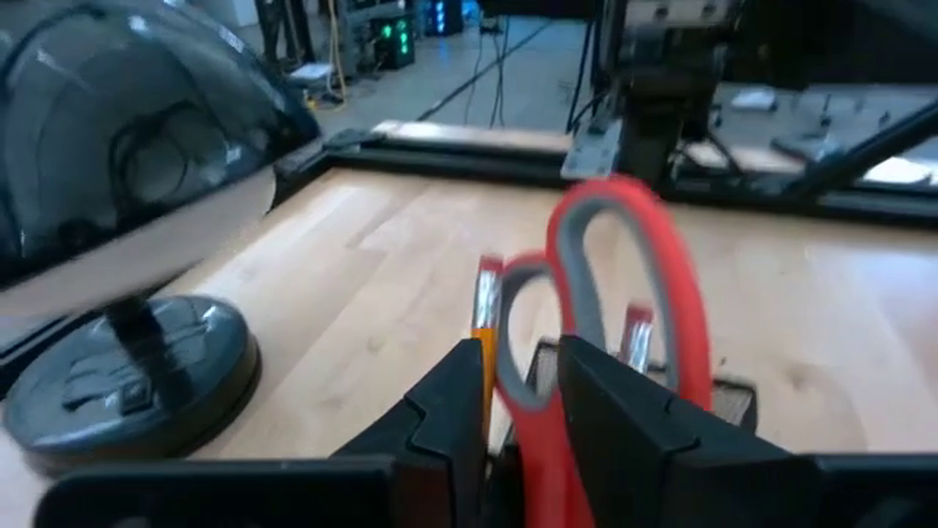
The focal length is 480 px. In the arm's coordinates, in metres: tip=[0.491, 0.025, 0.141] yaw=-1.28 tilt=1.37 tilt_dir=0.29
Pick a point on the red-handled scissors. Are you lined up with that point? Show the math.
Red-handled scissors: at (620, 197)
Spot straight below the gripper: (511, 440)
Error right in the picture ≈ 0.026 m
Error up in the picture ≈ 0.025 m
Picture right, in the arm's axes = (cos(yaw), sin(yaw)) = (cos(-1.28), sin(-1.28)) = (0.287, -0.958)
Picture up, in the arm's axes = (-sin(yaw), cos(yaw)) = (0.958, 0.287)
Move = error right × picture right + error up × picture up = 0.026 × (0.287, -0.958) + 0.025 × (0.958, 0.287) = (0.031, -0.018) m
Target = tip + move = (0.491, 0.025) + (0.031, -0.018) = (0.522, 0.007) m
Distance to move = √(0.031² + (-0.018)²) = 0.036 m
Lined up (within 0.02 m)? 0.036 ≥ 0.02, so no
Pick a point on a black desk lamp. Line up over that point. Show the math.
Black desk lamp: at (151, 119)
Spot straight below the gripper: (511, 440)
Error right in the picture ≈ -0.096 m
Error up in the picture ≈ 0.044 m
Picture right, in the arm's axes = (cos(yaw), sin(yaw)) = (cos(-1.28), sin(-1.28)) = (0.287, -0.958)
Picture up, in the arm's axes = (-sin(yaw), cos(yaw)) = (0.958, 0.287)
Move = error right × picture right + error up × picture up = -0.096 × (0.287, -0.958) + 0.044 × (0.958, 0.287) = (0.015, 0.105) m
Target = tip + move = (0.491, 0.025) + (0.015, 0.105) = (0.506, 0.130) m
Distance to move = √(0.015² + 0.105²) = 0.106 m
Lined up before moving (within 0.02 m)? 0.106 ≥ 0.02, so no
